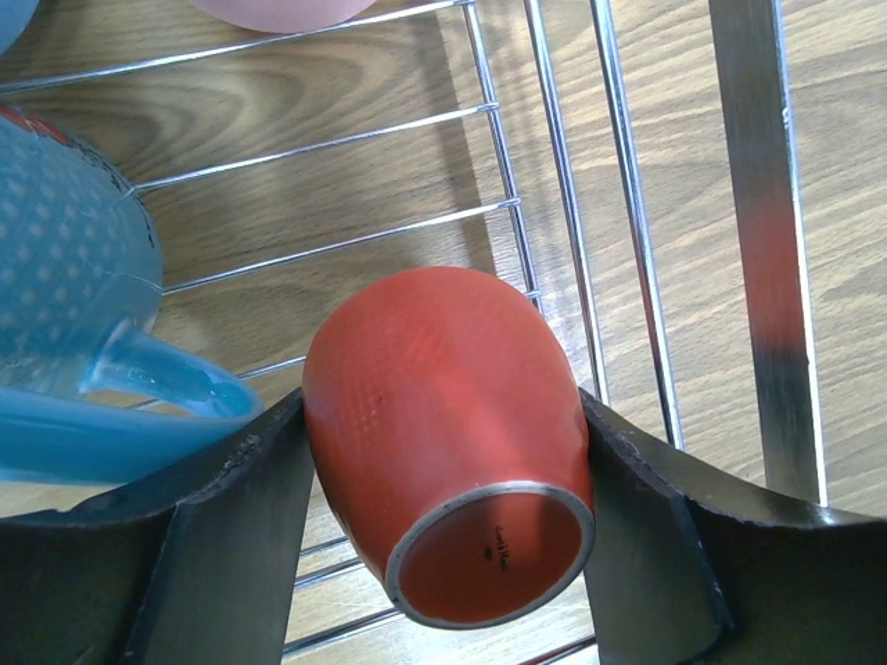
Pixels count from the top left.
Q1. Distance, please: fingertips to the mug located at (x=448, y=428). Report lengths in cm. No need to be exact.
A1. 5 centimeters

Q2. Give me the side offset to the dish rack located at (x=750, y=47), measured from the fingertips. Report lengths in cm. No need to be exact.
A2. Right 5 centimeters

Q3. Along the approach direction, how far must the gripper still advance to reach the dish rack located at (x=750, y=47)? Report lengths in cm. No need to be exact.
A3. 1 centimeter

